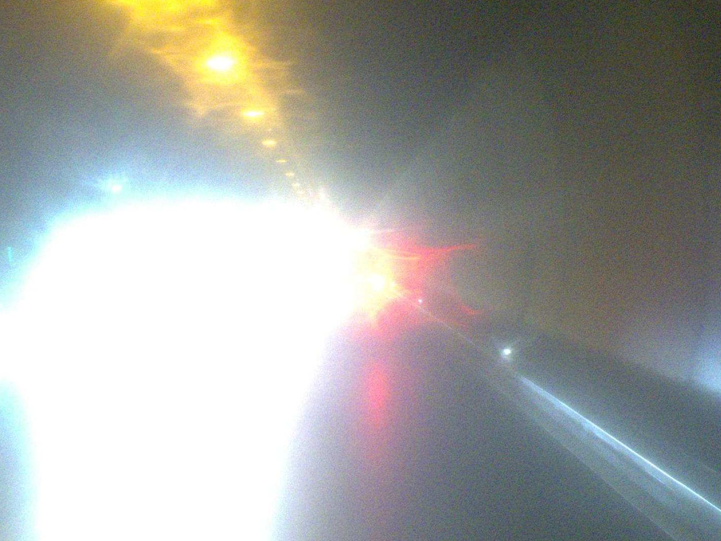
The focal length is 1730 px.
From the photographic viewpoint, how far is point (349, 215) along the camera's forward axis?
26359 mm

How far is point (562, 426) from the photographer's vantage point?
48.6 feet

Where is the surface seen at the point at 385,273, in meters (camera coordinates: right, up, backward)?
(0.38, -0.03, -26.51)

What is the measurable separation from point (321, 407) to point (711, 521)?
17.1m

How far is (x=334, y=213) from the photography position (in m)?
26.4

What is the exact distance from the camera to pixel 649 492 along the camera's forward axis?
35.4ft

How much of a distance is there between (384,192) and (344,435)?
3.75 meters

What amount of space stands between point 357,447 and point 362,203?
3.69m

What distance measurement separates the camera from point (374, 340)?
26482mm

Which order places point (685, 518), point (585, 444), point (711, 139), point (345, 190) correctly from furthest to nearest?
1. point (345, 190)
2. point (711, 139)
3. point (585, 444)
4. point (685, 518)

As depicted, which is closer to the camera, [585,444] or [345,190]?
[585,444]

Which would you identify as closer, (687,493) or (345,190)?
(687,493)

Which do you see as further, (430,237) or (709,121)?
(430,237)

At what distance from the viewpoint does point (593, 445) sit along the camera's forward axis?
43.8 feet

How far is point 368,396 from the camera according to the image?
2642cm

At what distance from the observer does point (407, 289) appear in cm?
2642

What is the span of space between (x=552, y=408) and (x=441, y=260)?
10170mm

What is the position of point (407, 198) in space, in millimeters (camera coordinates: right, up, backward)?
(714, 1088, -26416)

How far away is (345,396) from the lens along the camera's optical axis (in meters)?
26.5

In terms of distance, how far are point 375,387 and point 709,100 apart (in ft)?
38.0

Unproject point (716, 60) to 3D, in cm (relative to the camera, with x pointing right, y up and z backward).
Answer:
(346, 203, -1681)

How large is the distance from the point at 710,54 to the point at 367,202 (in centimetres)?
1037

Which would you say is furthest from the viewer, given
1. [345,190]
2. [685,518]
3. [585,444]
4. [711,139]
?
[345,190]
